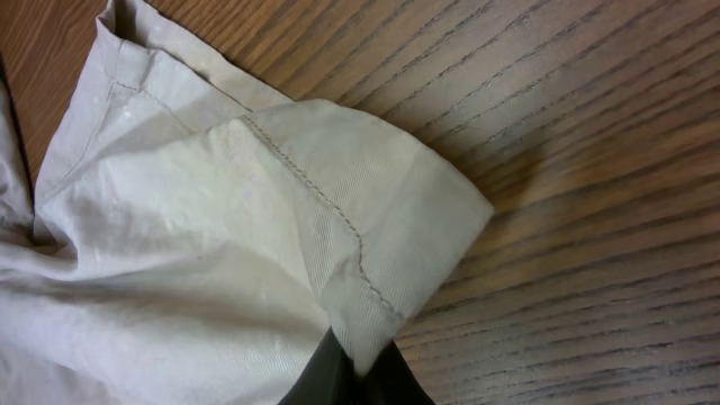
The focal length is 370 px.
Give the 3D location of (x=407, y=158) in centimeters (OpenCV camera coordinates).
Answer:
(2.0, -1.7, 14.2)

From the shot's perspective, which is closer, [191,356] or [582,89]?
[582,89]

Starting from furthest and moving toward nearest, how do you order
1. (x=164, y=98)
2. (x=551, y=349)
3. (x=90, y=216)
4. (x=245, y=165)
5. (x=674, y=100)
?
(x=90, y=216) > (x=164, y=98) > (x=245, y=165) > (x=551, y=349) > (x=674, y=100)

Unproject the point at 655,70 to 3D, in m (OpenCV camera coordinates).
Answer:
(0.092, -0.040, 0.111)

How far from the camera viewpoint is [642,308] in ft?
0.40

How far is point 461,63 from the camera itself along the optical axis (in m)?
0.13

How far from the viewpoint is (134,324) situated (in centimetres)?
21.4

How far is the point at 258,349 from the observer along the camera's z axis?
0.18m

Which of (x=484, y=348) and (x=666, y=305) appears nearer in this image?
(x=666, y=305)

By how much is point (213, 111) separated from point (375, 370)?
0.16m

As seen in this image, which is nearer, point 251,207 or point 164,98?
point 251,207

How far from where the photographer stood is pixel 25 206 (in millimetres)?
276

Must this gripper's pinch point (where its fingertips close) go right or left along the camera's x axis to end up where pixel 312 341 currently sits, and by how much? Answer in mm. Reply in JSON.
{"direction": "left", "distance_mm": 21}

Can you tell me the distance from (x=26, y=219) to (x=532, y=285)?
352 mm

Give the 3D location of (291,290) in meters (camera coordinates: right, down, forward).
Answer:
(-0.031, 0.043, 0.176)

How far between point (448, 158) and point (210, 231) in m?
0.13

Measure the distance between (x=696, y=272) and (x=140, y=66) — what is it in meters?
0.26

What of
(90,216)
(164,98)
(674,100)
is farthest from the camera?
(90,216)

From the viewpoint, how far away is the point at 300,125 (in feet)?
0.52

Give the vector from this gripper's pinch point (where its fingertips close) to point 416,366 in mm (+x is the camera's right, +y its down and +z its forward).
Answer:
(27, 39, 69)

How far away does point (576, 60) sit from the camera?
11.9 cm

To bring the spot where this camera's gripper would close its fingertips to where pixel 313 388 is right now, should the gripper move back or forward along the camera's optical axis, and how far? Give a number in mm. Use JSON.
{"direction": "back", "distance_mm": 37}

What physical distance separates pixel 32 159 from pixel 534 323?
1.127 feet

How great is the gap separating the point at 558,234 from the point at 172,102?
193 mm

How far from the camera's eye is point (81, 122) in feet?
0.75

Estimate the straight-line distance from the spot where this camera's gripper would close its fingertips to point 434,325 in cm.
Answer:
7.3

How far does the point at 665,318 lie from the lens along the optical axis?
0.12 metres
